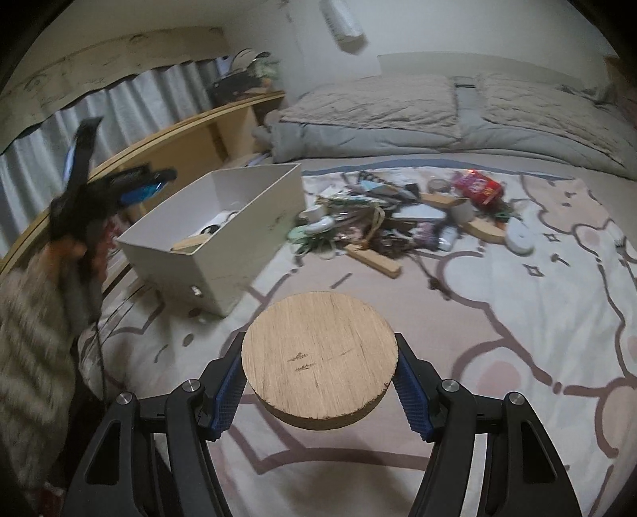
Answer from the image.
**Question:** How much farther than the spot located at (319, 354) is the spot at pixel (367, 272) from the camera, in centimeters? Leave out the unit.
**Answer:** 23

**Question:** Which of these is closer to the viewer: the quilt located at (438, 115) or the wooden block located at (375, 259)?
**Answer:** wooden block

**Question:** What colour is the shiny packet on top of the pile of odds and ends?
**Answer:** The shiny packet is red.

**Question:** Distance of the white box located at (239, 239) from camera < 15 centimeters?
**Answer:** No

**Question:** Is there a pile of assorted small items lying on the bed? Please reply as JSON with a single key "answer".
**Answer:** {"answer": "yes"}

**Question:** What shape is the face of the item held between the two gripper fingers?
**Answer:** Its face is round, like a circle.

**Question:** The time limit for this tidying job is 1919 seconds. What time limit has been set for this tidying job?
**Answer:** The time limit is 1919 seconds.

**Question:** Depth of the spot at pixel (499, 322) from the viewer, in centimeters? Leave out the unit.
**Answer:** 20

